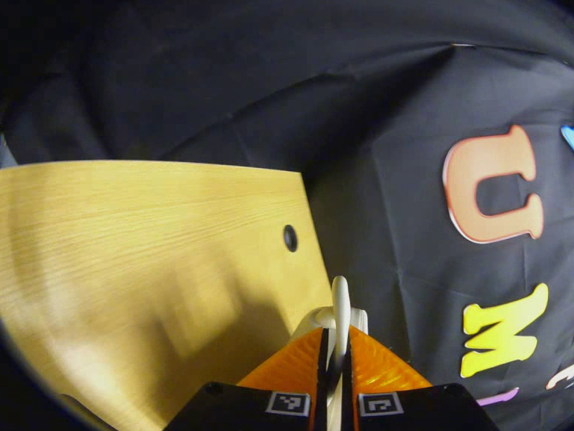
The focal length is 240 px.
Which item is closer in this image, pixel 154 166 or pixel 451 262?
pixel 154 166

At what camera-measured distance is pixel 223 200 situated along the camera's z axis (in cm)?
28.6

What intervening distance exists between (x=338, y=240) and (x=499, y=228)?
1.219ft

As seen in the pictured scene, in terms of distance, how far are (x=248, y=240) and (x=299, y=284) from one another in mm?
160

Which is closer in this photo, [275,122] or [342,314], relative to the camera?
[342,314]

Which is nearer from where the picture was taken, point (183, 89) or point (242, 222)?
point (242, 222)

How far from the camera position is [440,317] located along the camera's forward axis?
424mm

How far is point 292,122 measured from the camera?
0.508m

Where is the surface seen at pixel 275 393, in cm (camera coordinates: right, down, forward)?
(-0.9, 6.8, 6.0)

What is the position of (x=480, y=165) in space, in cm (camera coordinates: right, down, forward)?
(39.0, -12.9, 36.0)

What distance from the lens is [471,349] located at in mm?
388

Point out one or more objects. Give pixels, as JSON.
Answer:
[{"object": "table", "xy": [126, 256]}]

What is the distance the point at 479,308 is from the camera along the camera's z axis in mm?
377

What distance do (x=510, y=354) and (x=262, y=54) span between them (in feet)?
3.570

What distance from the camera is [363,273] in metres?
0.493

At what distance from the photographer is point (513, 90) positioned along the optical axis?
25.5 centimetres

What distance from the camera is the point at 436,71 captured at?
13.69 inches

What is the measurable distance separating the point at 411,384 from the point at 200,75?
1.995ft
